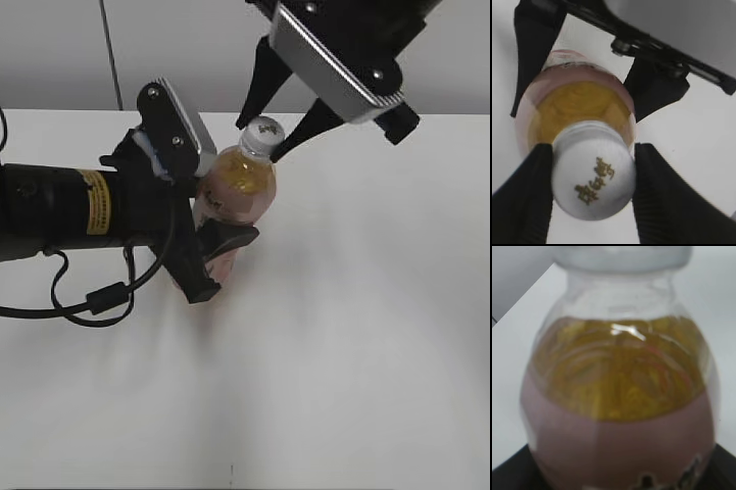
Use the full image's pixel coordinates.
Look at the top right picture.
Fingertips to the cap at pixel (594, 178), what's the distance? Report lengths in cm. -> 1.7 centimeters
